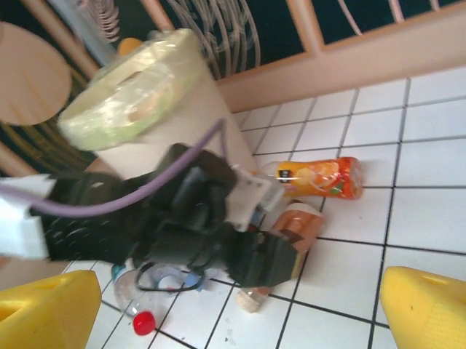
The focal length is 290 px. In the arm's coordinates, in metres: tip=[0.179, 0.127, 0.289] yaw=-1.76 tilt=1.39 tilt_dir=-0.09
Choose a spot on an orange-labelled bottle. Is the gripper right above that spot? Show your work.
Orange-labelled bottle: at (324, 178)
Going straight down, the gripper lands: below the image
Error right in the image ~ 0.028 m
Error up in the image ~ 0.284 m
Image right, in the arm's axes = (cos(yaw), sin(yaw)) = (cos(-1.76), sin(-1.76)) = (-0.188, -0.982)
Image up, in the arm's axes = (-sin(yaw), cos(yaw)) = (0.982, -0.188)
Move = error right * image right + error up * image up = 0.028 * (-0.188, -0.982) + 0.284 * (0.982, -0.188) = (0.274, -0.081) m
Target = tip + move = (0.179, 0.127) + (0.274, -0.081) = (0.453, 0.046) m
Distance to move = sqrt(0.274**2 + (-0.081)**2) = 0.286 m
Lined up (within 0.02 m)? 0.286 >= 0.02, so no
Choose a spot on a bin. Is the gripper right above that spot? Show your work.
Bin: at (145, 102)
Going straight down, the gripper lands: below the image
Error right in the image ~ -0.141 m
Error up in the image ~ 0.314 m
Image right, in the arm's axes = (cos(yaw), sin(yaw)) = (cos(-1.76), sin(-1.76)) = (-0.188, -0.982)
Image up, in the arm's axes = (-sin(yaw), cos(yaw)) = (0.982, -0.188)
Move = error right * image right + error up * image up = -0.141 * (-0.188, -0.982) + 0.314 * (0.982, -0.188) = (0.335, 0.079) m
Target = tip + move = (0.179, 0.127) + (0.335, 0.079) = (0.514, 0.206) m
Distance to move = sqrt(0.335**2 + 0.079**2) = 0.344 m
Lined up (within 0.02 m)? 0.344 >= 0.02, so no
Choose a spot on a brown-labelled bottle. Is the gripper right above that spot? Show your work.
Brown-labelled bottle: at (300, 224)
Going straight down, the gripper lands: below the image
Error right in the image ~ -0.024 m
Error up in the image ~ 0.220 m
Image right, in the arm's axes = (cos(yaw), sin(yaw)) = (cos(-1.76), sin(-1.76)) = (-0.188, -0.982)
Image up, in the arm's axes = (-sin(yaw), cos(yaw)) = (0.982, -0.188)
Move = error right * image right + error up * image up = -0.024 * (-0.188, -0.982) + 0.220 * (0.982, -0.188) = (0.221, -0.018) m
Target = tip + move = (0.179, 0.127) + (0.221, -0.018) = (0.400, 0.109) m
Distance to move = sqrt(0.221**2 + (-0.018)**2) = 0.222 m
Lined up (within 0.02 m)? 0.222 >= 0.02, so no
